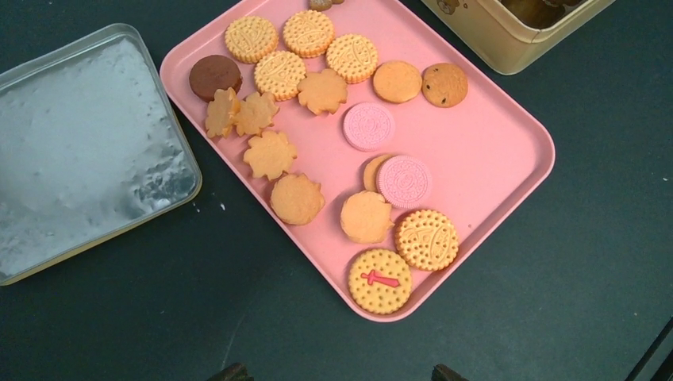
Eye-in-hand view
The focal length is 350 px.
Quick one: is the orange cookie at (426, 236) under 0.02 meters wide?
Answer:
No
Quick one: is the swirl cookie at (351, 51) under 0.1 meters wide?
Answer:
Yes
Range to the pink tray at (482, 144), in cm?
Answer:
29.5
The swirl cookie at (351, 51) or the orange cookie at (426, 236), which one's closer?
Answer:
orange cookie
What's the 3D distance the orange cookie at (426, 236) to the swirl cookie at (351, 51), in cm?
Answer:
17.5
